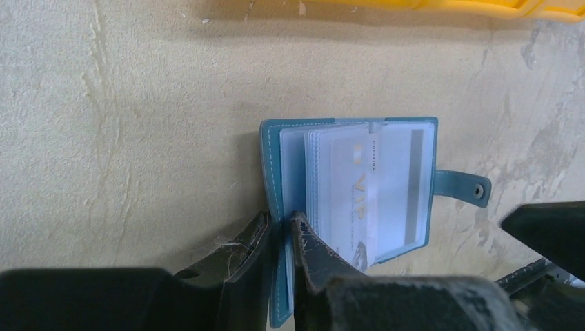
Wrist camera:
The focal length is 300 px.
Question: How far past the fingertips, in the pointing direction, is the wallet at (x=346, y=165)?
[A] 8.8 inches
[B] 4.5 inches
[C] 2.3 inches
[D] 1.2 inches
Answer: [D] 1.2 inches

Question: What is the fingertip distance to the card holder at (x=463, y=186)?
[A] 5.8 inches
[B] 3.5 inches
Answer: [A] 5.8 inches

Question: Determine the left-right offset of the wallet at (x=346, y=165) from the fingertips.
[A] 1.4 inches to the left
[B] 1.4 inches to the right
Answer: [B] 1.4 inches to the right

